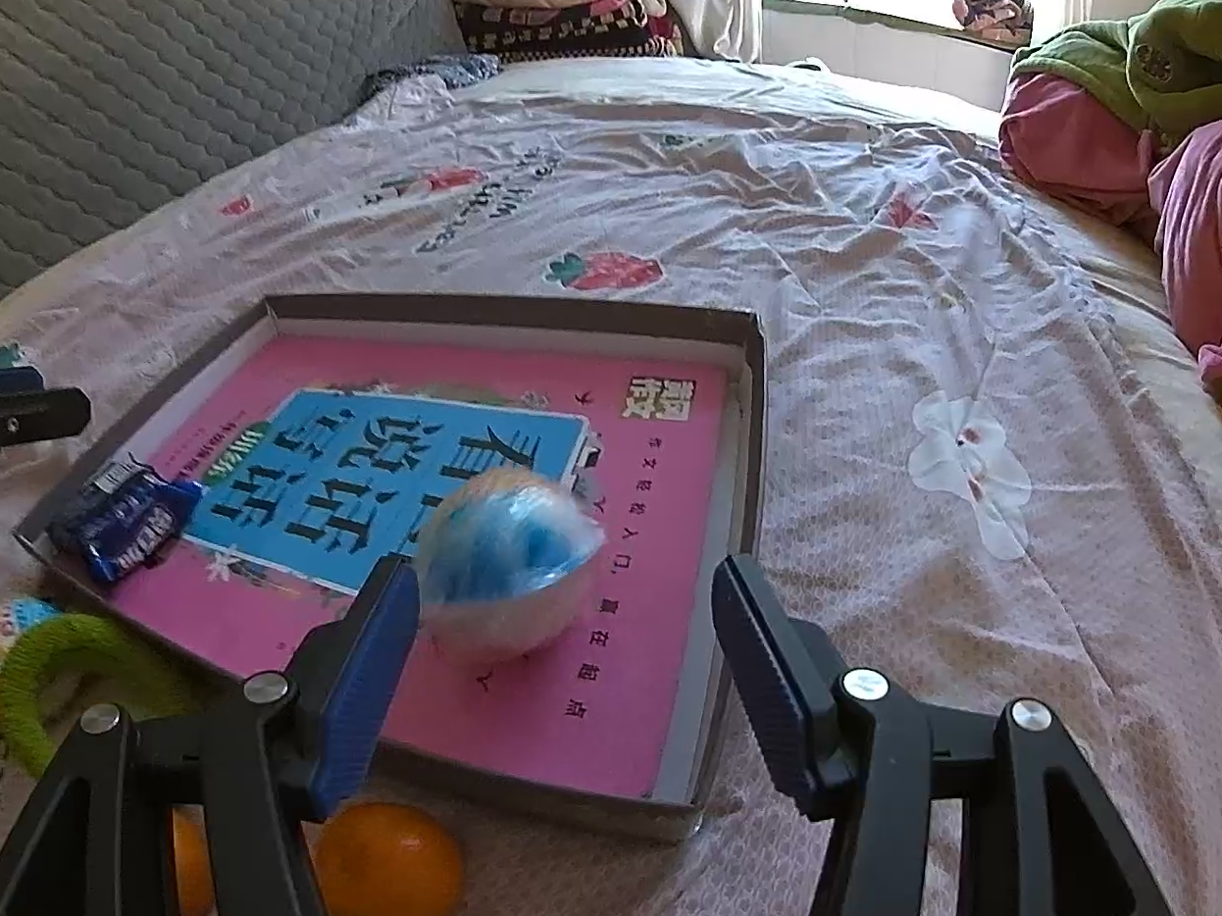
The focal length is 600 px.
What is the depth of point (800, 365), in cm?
29.8
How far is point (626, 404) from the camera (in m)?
0.274
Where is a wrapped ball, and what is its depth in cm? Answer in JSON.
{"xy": [508, 570], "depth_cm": 14.3}
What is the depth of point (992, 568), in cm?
17.9
